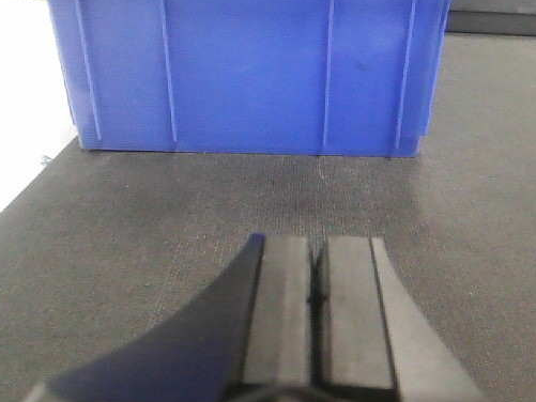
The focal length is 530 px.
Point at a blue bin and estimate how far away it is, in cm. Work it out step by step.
Location: (213, 41)
Edge pixels: (57, 36), (441, 46)
Apparent span = √((441 - 57)² + (46 - 36)²) = 384 px
True span ≈ 31.5 cm
Distance = focal length × true span / apparent span = 530 × 31.5 / 384 = 43.5 cm
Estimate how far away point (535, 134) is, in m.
0.575
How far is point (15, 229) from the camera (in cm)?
36.4
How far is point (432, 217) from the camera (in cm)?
40.1
